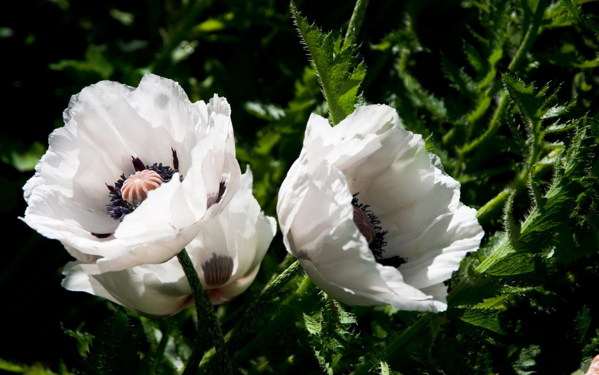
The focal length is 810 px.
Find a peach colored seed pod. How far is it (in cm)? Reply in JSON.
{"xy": [139, 186], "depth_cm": 45.2}
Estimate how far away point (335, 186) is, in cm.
40.0
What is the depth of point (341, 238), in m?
0.395
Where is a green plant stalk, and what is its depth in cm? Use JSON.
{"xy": [259, 305], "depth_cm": 45.1}
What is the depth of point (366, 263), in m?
0.391
